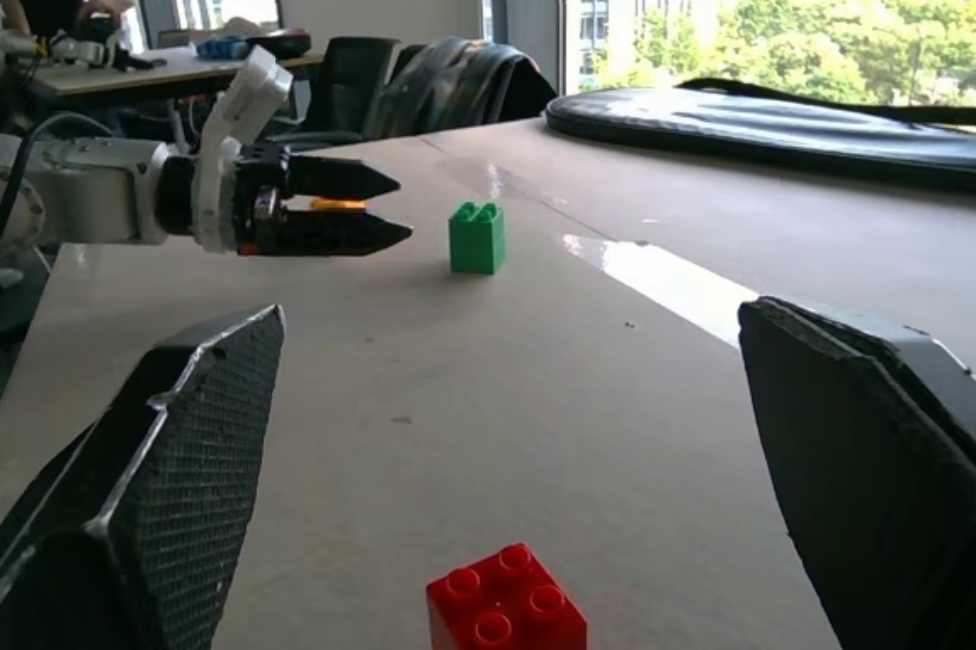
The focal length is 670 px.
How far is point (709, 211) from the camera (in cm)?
53.8
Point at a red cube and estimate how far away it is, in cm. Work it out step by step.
Position in the image: (505, 611)
Opposite edges: (427, 599), (570, 599)
Size in pixels = 570 - 427 = 143 px
Real size ≈ 3.6 cm
Depth = focal length × real size / size in pixels = 670 × 3.6 / 143 = 16.9 cm
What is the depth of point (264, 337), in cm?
9.6
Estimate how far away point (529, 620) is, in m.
0.16
